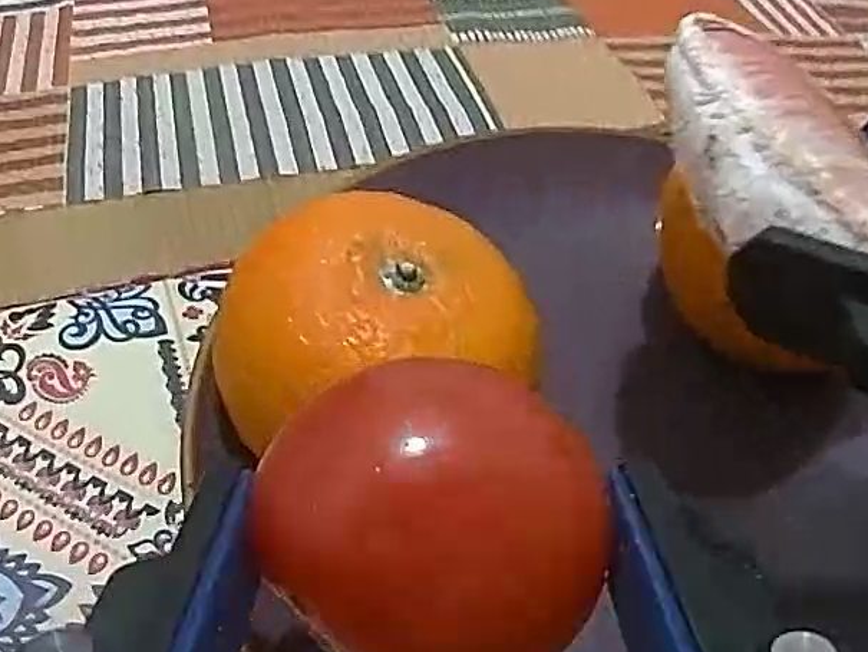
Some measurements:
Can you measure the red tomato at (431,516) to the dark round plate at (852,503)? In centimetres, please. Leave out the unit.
13.1

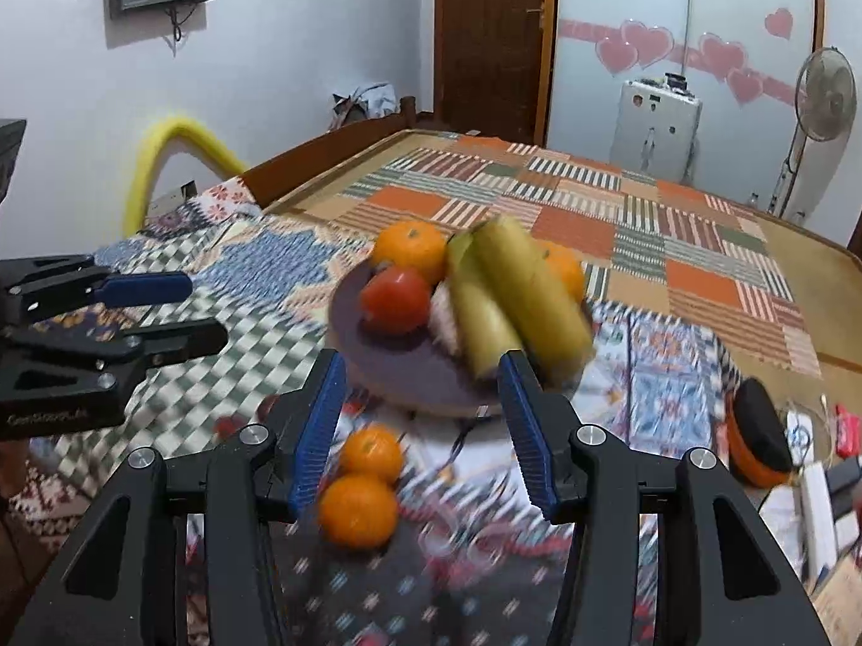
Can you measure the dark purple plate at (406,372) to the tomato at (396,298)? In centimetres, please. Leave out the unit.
4.8

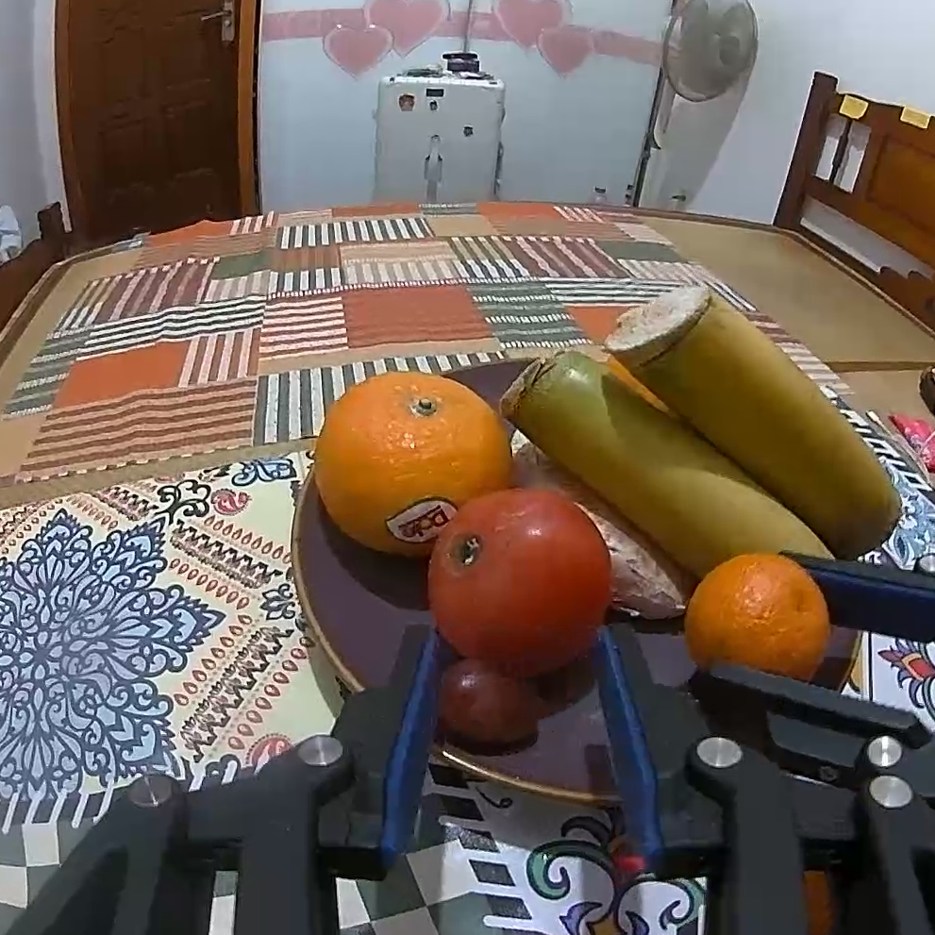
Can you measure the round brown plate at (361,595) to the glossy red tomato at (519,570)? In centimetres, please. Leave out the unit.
5.9

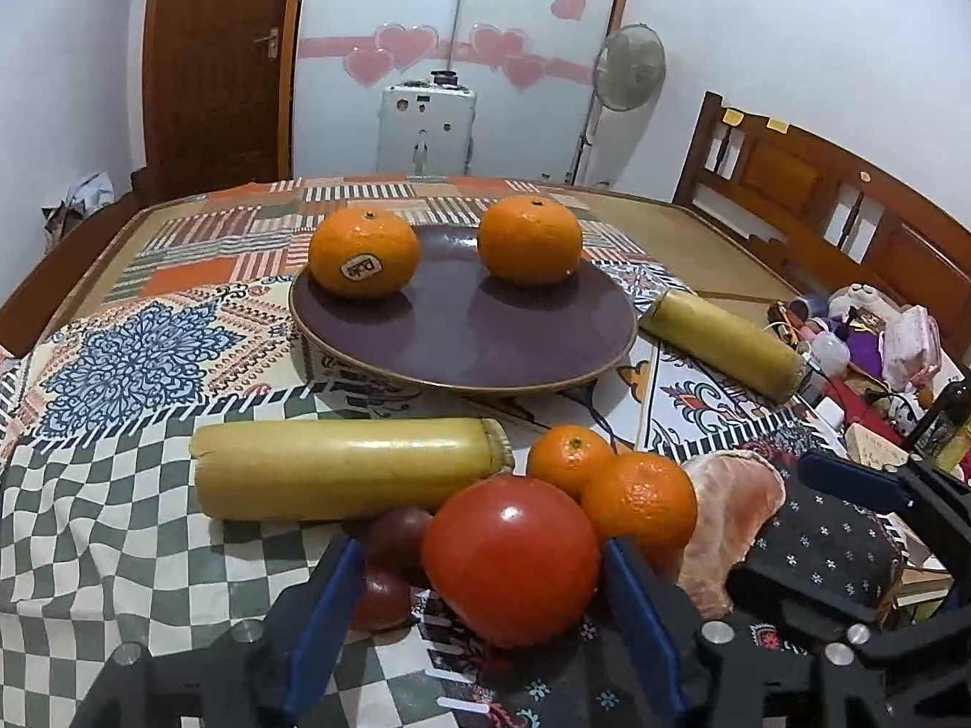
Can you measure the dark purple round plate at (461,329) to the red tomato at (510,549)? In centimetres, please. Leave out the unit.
15.6

